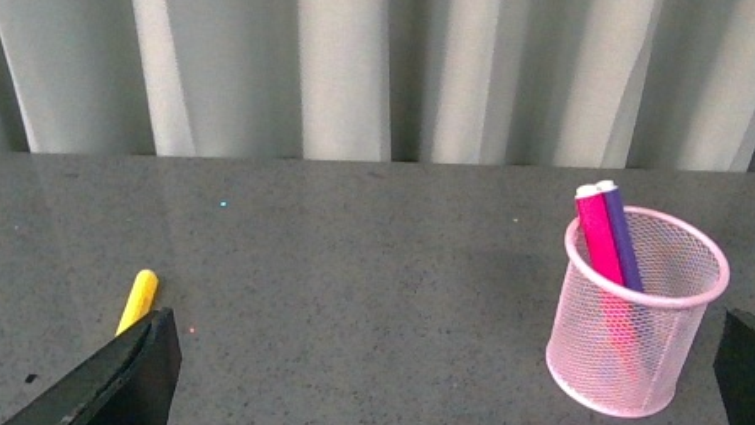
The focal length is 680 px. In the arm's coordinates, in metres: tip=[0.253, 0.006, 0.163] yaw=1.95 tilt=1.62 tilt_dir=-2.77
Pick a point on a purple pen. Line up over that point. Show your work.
Purple pen: pixel (621, 231)
Going straight down, the gripper lands: below the image
Error right in the image ≈ 0.133 m
Error up in the image ≈ 0.245 m
Image right, in the arm's axes = (cos(yaw), sin(yaw)) = (cos(1.95), sin(1.95)) = (-0.370, 0.929)
Image up, in the arm's axes = (-sin(yaw), cos(yaw)) = (-0.929, -0.370)
Move = error right × image right + error up × image up = 0.133 × (-0.370, 0.929) + 0.245 × (-0.929, -0.370) = (-0.277, 0.033) m
New position = tip + move = (0.253, 0.006) + (-0.277, 0.033) = (-0.024, 0.039) m
Length of the move = √((-0.277)² + 0.033²) = 0.279 m
Already lined up (within 0.02 m)? 0.279 ≥ 0.02, so no
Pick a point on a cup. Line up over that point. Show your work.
Cup: pixel (641, 317)
Going straight down, the gripper lands: below the image
Error right in the image ≈ 0.139 m
Error up in the image ≈ 0.207 m
Image right, in the arm's axes = (cos(yaw), sin(yaw)) = (cos(1.95), sin(1.95)) = (-0.370, 0.929)
Image up, in the arm's axes = (-sin(yaw), cos(yaw)) = (-0.929, -0.370)
Move = error right × image right + error up × image up = 0.139 × (-0.370, 0.929) + 0.207 × (-0.929, -0.370) = (-0.244, 0.053) m
New position = tip + move = (0.253, 0.006) + (-0.244, 0.053) = (0.009, 0.059) m
Length of the move = √((-0.244)² + 0.053²) = 0.250 m
Already lined up (within 0.02 m)? 0.250 ≥ 0.02, so no
